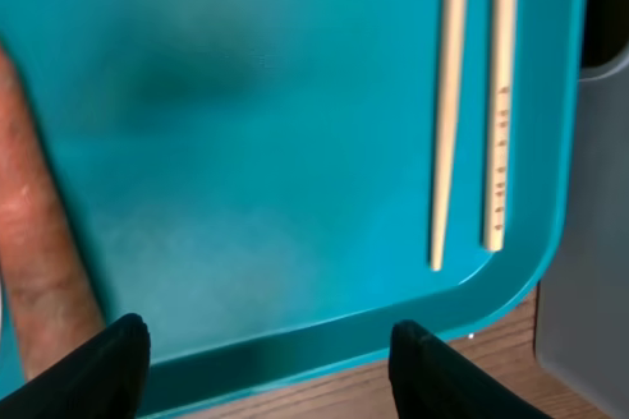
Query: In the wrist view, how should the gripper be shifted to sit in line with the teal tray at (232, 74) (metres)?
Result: Roughly 0.013 metres left and 0.044 metres up.
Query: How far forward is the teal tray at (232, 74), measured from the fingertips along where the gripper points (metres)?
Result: 0.079 metres.
